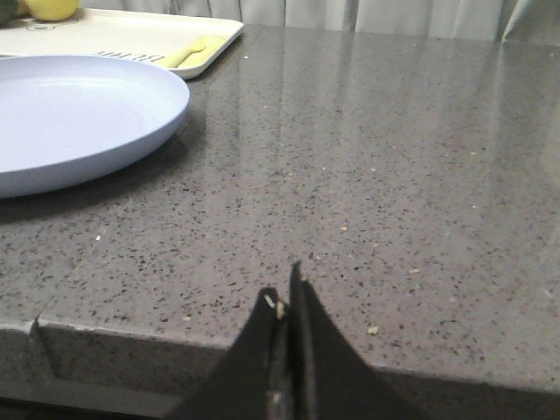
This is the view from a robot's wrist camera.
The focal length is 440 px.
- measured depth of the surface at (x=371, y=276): 21.4 cm
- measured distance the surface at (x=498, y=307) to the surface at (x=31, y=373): 20.6 cm
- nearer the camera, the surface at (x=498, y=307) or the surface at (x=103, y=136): The surface at (x=498, y=307)
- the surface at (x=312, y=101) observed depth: 41.7 cm
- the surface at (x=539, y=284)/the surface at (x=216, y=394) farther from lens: The surface at (x=539, y=284)
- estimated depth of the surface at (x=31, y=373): 19.0 cm
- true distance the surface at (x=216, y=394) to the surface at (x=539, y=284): 20.0 cm
